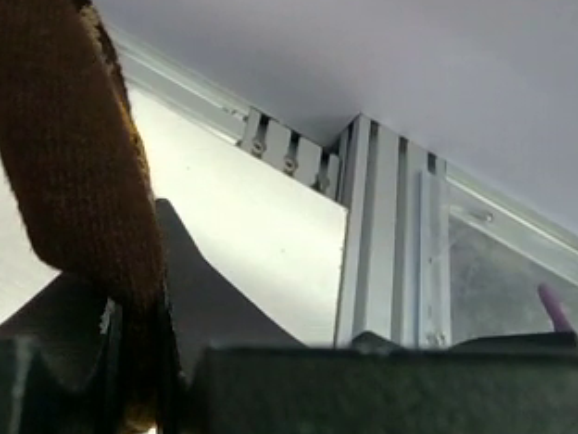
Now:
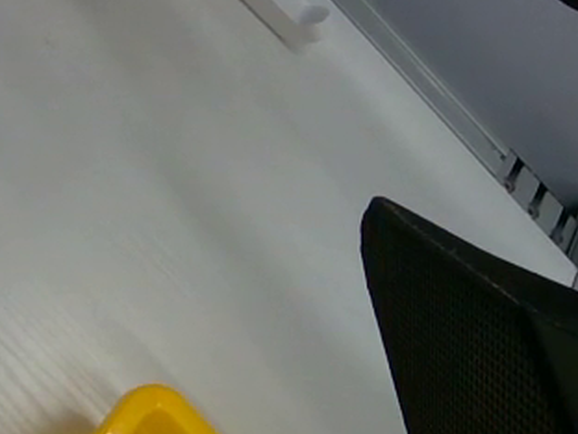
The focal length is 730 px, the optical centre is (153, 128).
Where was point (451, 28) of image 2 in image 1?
[151, 2]
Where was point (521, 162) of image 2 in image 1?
[266, 116]
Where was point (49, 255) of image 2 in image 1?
out of view
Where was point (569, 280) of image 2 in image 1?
[342, 224]
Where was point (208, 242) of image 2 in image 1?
out of view
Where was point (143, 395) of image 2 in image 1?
out of view
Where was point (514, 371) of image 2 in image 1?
on the gripper
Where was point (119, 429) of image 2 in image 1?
out of view
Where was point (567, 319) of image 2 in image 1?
on the gripper
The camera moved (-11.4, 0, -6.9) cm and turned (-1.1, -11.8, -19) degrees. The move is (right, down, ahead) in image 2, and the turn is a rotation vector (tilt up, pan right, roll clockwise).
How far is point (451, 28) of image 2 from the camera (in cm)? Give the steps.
In image 1: (151, 2)
Lens distortion: small
Without the rotation = (151, 2) rotated by (1.1, 11.8, 19) degrees = (346, 16)
Shift in x = 346 - 451 = -105 px
Pixels from centre = 346 - 153 = 193 px
Depth = (focal length * move right - pixels from centre * move ahead) / shift = (730 * (-11.4) - 193 * (-6.9)) / (-105) = (-8322 - (-1331.7)) / (-105) = -6990.3 / (-105) = 66.6 cm
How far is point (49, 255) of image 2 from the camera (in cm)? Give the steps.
In image 1: out of view, so can't triangulate
Estimated depth ≈ 38.7 cm
